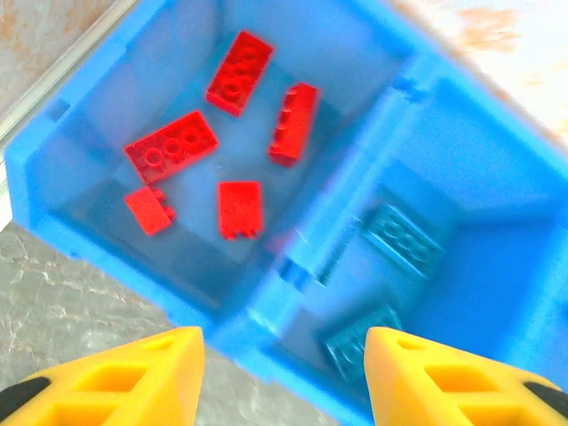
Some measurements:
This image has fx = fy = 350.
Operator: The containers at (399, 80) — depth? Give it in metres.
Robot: The camera is 0.217 metres from the containers at (399, 80).
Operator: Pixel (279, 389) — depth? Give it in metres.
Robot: The camera is 0.293 metres from pixel (279, 389).
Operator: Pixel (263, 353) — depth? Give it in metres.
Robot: The camera is 0.238 metres from pixel (263, 353).
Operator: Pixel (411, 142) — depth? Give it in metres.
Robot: The camera is 0.300 metres from pixel (411, 142).
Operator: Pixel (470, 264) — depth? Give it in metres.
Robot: The camera is 0.291 metres from pixel (470, 264).
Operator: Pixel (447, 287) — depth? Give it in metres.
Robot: The camera is 0.299 metres from pixel (447, 287).
